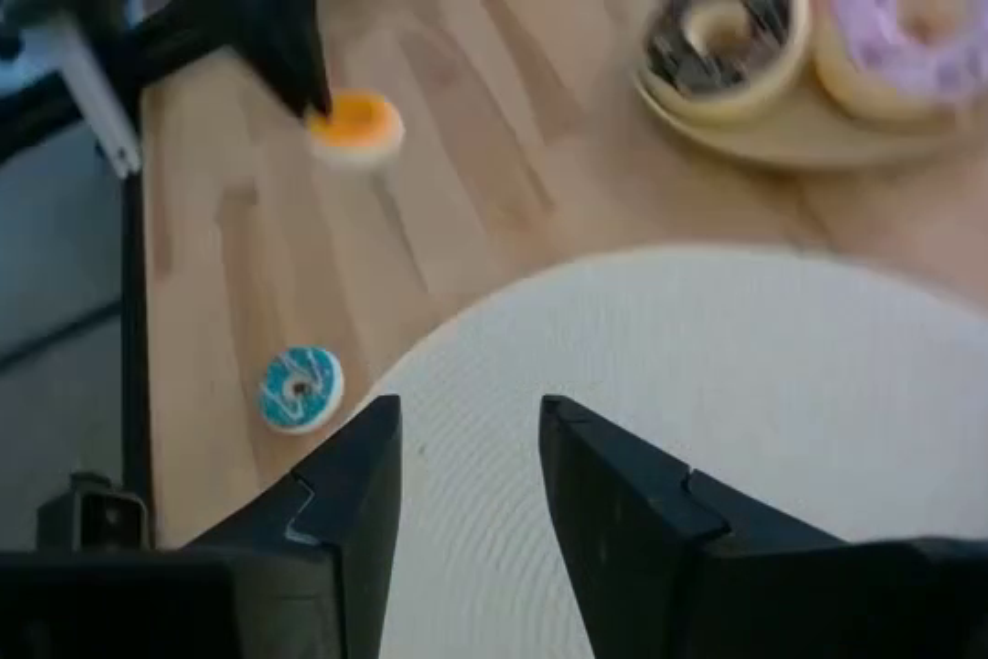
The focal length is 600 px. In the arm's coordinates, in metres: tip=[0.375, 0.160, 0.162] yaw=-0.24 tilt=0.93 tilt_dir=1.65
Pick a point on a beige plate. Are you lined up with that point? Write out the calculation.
Beige plate: at (804, 138)
Where the gripper would land if lowered vertically: (608, 555)
Gap right in the image: about 0.124 m
Gap up in the image: about 0.195 m
Image right, in the arm's axes = (cos(yaw), sin(yaw)) = (cos(-0.24), sin(-0.24)) = (0.971, -0.238)
Image up, in the arm's axes = (-sin(yaw), cos(yaw)) = (0.238, 0.971)
Move = gap right * image right + gap up * image up = 0.124 * (0.971, -0.238) + 0.195 * (0.238, 0.971) = (0.167, 0.160) m
New position = tip + move = (0.375, 0.160) + (0.167, 0.160) = (0.542, 0.320) m
Distance to move = sqrt(0.167^2 + 0.160^2) = 0.231 m
Lined up (within 0.02 m)? 0.231 >= 0.02, so no
